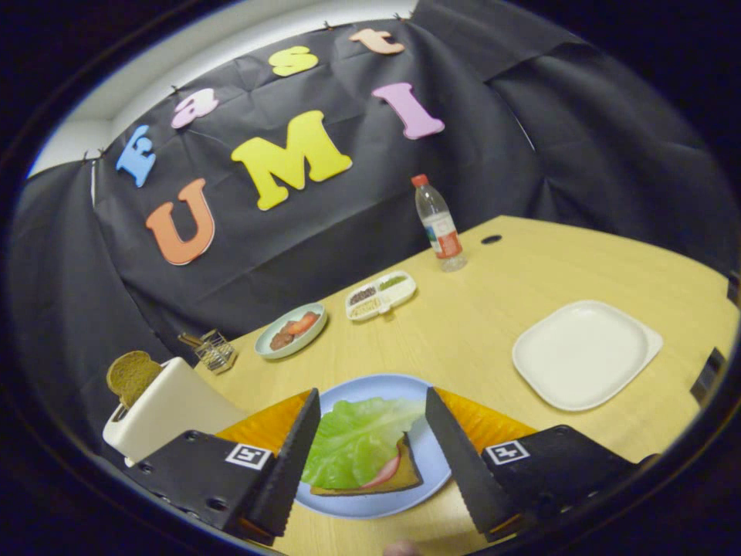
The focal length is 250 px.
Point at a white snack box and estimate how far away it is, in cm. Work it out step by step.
Pixel: (381, 296)
Edge pixels: (346, 312), (413, 280)
Size in pixels = sqrt((413 - 346)^2 + (312 - 280)^2) = 74 px
Actual size: about 17.1 cm
Distance = focal length * actual size / size in pixels = 250 * 17.1 / 74 = 57.8 cm
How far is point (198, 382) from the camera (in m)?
0.23
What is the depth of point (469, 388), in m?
0.23
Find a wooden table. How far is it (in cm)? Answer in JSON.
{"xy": [478, 325], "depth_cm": 33.3}
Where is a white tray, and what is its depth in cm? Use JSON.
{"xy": [583, 354], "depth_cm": 18.1}
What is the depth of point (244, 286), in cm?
79.6
